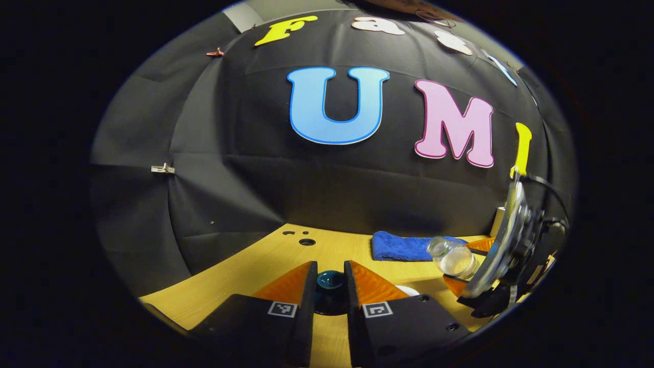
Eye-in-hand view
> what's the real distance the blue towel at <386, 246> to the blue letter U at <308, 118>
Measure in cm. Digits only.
51.3
